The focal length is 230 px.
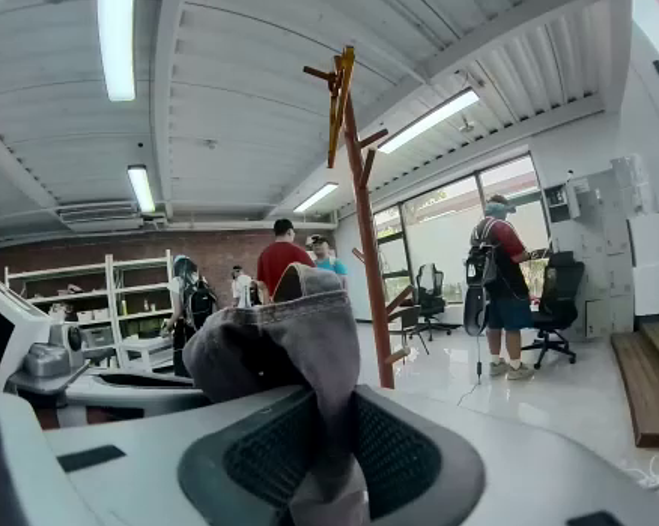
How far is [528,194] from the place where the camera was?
2.65 meters

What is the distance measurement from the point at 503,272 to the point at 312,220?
13.833ft

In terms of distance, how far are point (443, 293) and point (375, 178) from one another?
2557 mm

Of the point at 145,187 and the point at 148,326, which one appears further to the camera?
the point at 148,326

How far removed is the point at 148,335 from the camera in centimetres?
214.7

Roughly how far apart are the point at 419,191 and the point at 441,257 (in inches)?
53.63

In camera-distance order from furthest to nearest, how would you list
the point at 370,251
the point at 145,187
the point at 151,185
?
the point at 151,185 → the point at 145,187 → the point at 370,251

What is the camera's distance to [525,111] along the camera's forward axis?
2.13 metres

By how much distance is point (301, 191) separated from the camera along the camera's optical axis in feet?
13.73

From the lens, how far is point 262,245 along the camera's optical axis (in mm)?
5044

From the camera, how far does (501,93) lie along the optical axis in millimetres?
1901

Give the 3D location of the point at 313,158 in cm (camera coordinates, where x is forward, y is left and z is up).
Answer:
(327.4, 24.7, 157.9)

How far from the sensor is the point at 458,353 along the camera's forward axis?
245.7 centimetres

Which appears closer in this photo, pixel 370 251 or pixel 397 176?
pixel 370 251

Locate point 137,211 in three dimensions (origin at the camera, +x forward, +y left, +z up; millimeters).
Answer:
(3441, 3493, 972)

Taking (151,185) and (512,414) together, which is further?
(151,185)

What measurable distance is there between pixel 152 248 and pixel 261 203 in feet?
7.76

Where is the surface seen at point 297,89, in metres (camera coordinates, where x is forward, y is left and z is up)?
(1.920, 0.330, 1.694)

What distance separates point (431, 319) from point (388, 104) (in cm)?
318.7

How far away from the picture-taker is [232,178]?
135.99 inches

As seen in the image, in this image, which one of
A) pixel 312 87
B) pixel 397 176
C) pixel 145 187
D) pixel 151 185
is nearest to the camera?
pixel 312 87

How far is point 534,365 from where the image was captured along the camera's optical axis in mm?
1581

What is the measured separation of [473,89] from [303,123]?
5.988 ft
